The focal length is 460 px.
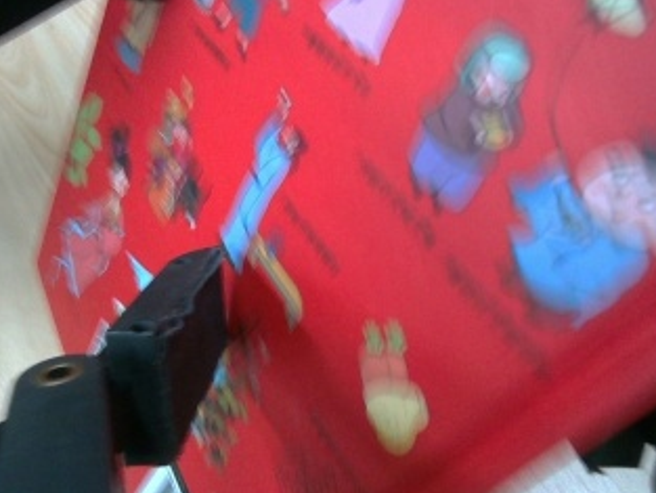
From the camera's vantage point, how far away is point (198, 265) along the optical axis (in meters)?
0.091

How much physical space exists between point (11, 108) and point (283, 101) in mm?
261

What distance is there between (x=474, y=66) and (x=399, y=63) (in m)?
0.015

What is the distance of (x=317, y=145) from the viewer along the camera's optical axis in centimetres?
10.1

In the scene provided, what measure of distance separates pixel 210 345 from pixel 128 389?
21 mm

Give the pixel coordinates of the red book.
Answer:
(470,204)

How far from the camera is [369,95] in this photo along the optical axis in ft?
0.302

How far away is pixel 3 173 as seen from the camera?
25.3 centimetres

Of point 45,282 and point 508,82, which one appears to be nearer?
point 508,82

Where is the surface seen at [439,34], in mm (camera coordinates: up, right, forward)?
(39, 20, 83)

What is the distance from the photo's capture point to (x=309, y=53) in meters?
0.102

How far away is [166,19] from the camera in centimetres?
13.6

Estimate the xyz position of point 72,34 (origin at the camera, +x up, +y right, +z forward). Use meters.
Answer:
(0.144, -0.174, 0.307)

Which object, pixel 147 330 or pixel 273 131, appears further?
pixel 273 131

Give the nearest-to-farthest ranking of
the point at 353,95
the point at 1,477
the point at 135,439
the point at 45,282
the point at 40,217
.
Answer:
the point at 1,477 → the point at 135,439 → the point at 353,95 → the point at 45,282 → the point at 40,217

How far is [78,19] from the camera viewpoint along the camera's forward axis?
314 mm

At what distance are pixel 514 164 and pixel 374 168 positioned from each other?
0.089 ft

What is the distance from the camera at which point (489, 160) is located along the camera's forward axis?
77mm
